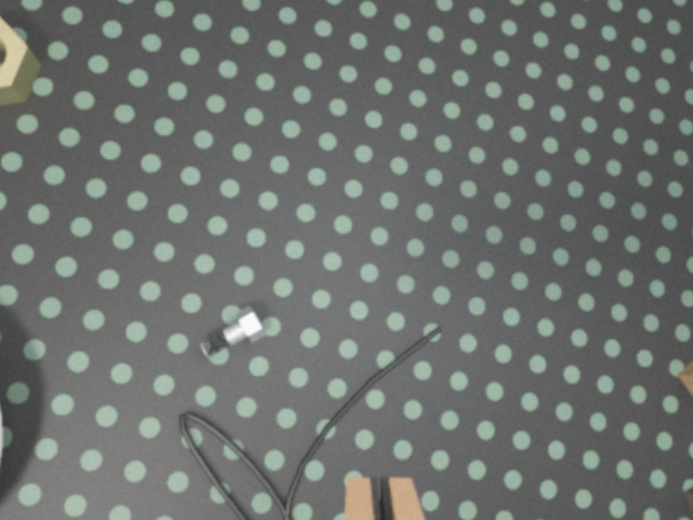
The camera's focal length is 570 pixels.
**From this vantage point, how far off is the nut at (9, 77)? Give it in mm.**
~284 millimetres

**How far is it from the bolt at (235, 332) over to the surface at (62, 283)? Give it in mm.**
~94 millimetres

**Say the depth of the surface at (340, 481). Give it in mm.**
~306 millimetres

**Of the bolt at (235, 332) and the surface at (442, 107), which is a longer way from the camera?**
The surface at (442, 107)

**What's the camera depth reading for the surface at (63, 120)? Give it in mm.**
~305 millimetres

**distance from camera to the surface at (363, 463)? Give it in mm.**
~309 millimetres

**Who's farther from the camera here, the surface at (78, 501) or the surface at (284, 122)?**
The surface at (284, 122)

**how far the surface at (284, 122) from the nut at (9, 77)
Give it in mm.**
~141 millimetres

